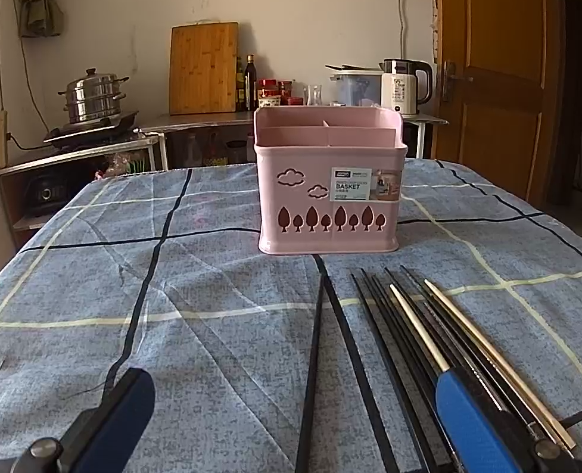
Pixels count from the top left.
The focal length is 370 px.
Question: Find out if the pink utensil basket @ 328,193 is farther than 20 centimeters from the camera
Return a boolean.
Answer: True

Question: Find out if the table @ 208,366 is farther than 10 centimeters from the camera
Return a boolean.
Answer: True

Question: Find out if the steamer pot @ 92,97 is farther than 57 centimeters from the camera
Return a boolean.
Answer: True

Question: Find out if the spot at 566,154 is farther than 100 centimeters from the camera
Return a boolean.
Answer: True

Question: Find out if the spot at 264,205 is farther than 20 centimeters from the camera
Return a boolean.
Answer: True

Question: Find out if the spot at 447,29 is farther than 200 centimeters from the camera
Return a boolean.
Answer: False

